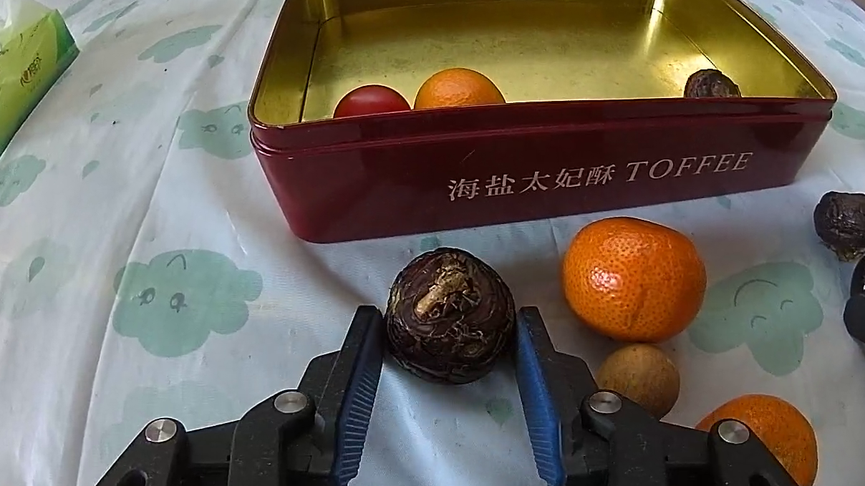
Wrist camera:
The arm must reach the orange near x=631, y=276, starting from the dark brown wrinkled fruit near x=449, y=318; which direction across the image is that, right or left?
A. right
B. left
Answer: A.
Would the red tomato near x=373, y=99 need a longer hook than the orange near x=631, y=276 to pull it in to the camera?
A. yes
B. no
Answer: A.
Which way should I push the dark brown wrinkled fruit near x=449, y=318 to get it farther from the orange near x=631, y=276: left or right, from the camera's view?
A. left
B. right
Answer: A.
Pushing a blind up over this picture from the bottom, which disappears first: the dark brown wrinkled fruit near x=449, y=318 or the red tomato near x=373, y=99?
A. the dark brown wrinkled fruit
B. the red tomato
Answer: A.
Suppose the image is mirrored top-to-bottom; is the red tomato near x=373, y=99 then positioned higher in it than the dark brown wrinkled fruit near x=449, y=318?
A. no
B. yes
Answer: A.
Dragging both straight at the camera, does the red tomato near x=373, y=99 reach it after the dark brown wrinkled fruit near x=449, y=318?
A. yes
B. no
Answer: A.
